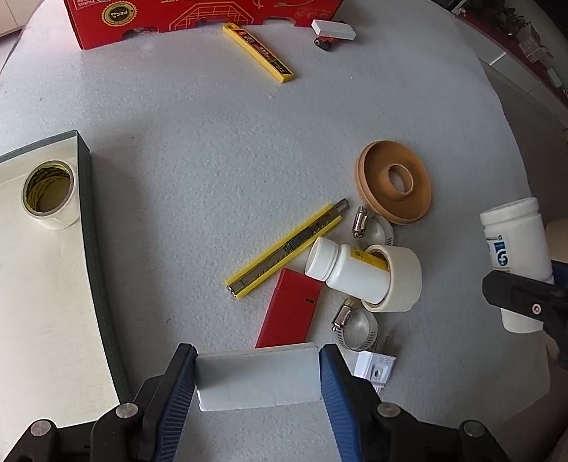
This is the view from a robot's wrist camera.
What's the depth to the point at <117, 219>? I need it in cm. Depth: 20.6 centimetres.
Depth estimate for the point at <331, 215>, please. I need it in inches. The camera is 9.9 inches from the point at <331, 215>.
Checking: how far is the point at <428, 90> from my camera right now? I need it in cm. Close to 34.7 centimetres.
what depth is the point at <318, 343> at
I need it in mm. Around 227 millimetres.
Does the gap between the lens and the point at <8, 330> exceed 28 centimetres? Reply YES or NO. NO
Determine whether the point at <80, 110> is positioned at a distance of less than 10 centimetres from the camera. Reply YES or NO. NO
